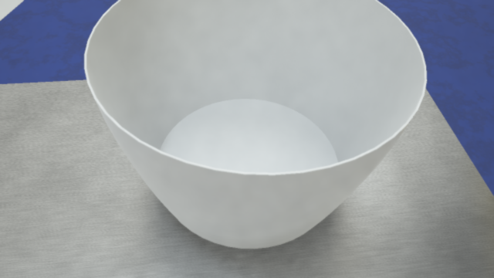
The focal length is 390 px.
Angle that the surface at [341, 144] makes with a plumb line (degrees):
15
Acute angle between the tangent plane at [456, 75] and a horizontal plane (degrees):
0
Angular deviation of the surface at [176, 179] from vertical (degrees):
7
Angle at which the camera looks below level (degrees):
49
